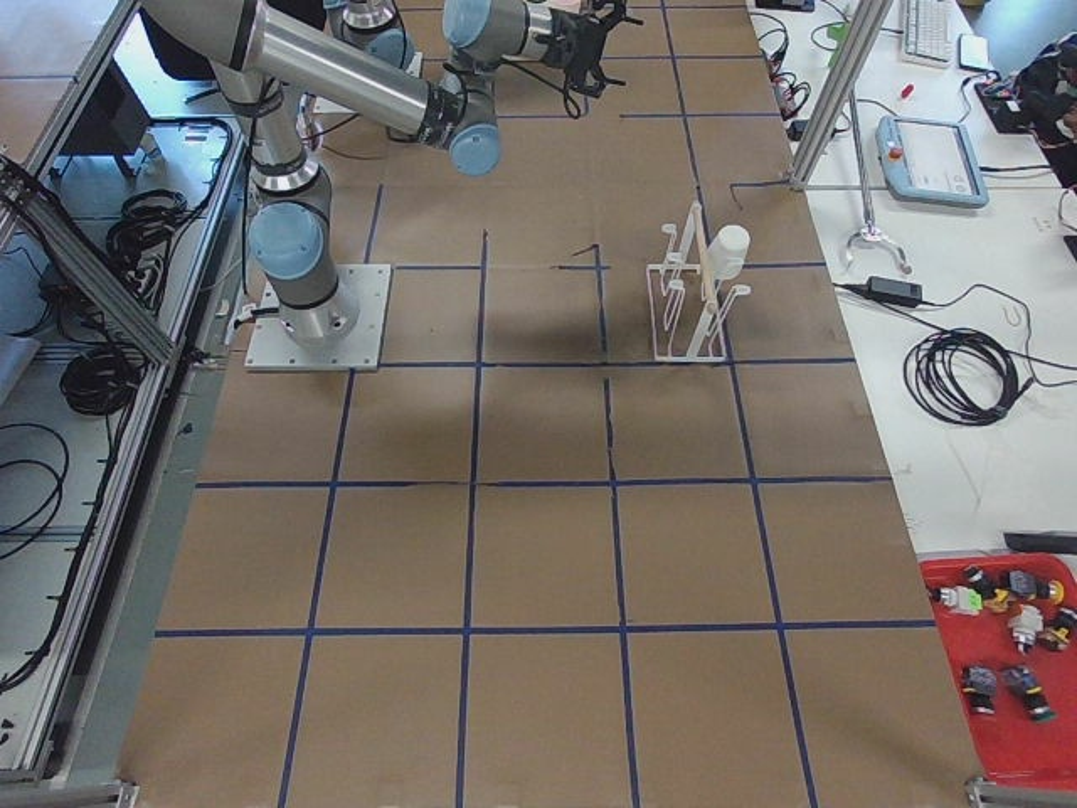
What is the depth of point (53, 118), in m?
1.51
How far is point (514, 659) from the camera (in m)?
0.93
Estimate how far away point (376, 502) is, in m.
1.05
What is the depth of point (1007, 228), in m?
1.44
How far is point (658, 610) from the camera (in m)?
0.95
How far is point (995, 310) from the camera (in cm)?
132.1
